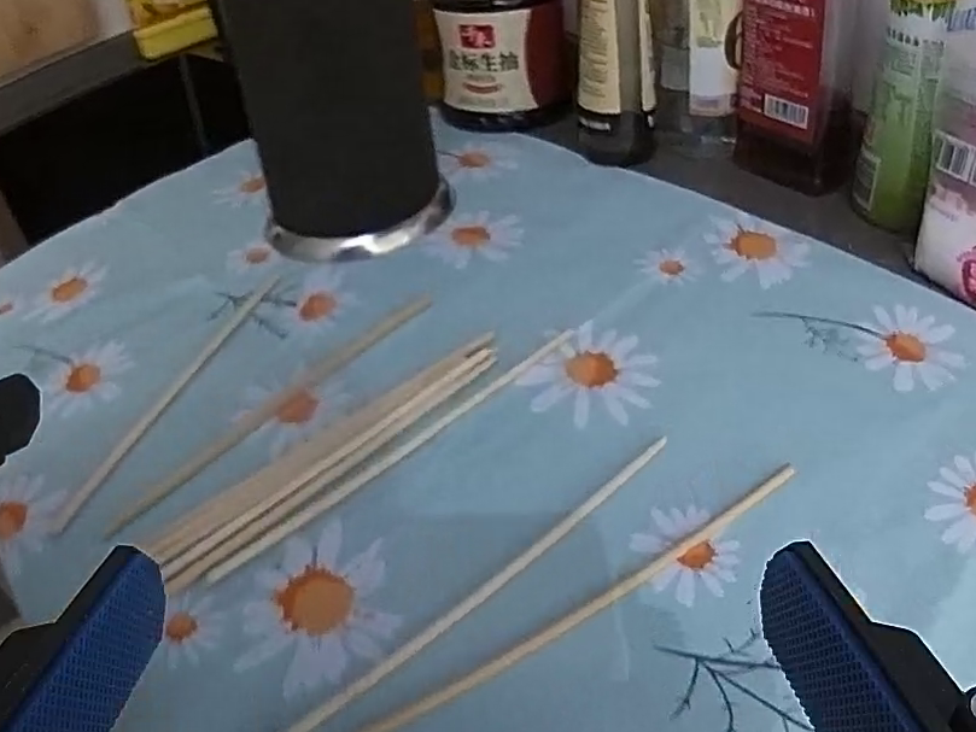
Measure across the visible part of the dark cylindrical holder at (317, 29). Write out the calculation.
Physical size ≈ 9.7 cm
Opposite edges: (249, 122), (421, 89)
Size in the image = √((421 - 249)² + (122 - 89)²) = 175 px
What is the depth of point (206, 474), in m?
0.30
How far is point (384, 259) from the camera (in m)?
0.42
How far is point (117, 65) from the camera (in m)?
0.86
